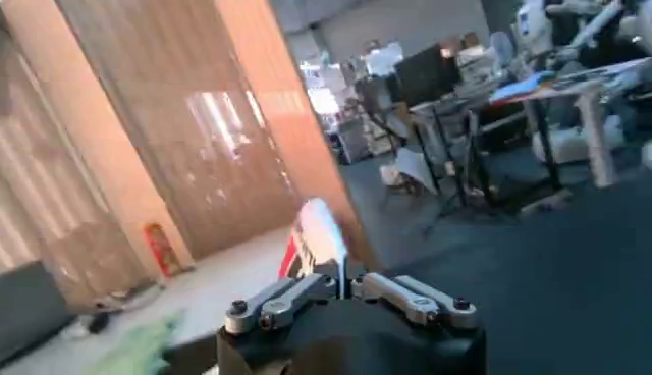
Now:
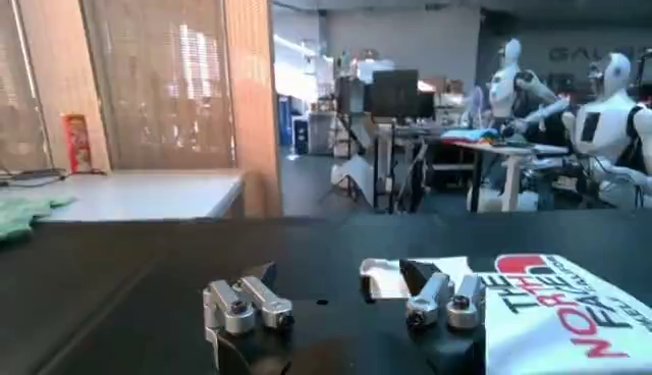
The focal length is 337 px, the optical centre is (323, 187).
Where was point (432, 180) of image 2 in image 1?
[485, 143]
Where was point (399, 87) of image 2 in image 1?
[421, 67]
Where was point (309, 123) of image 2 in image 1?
[339, 134]
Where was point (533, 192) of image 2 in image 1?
[611, 115]
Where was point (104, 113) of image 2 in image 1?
[171, 210]
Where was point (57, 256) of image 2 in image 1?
out of view
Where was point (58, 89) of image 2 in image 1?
[126, 202]
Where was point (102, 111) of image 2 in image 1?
[169, 209]
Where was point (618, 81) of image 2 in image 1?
out of view
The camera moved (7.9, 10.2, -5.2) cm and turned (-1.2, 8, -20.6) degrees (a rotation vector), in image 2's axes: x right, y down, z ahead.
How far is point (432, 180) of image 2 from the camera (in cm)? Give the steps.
In image 1: (485, 143)
Lens distortion: small
Corrected for the turn = (485, 143) rotated by (1.2, -8, 20.6) degrees = (437, 187)
Parallax in y = 187 - 180 = 7 px, too small to triangulate
Depth: about 446.2 cm
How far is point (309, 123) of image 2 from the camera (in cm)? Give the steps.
In image 1: (339, 134)
Lens distortion: small
Corrected for the turn = (339, 134) rotated by (1.2, -8, 20.6) degrees = (312, 128)
Parallax in y = 128 - 123 = 5 px, too small to triangulate
Depth: about 700.9 cm
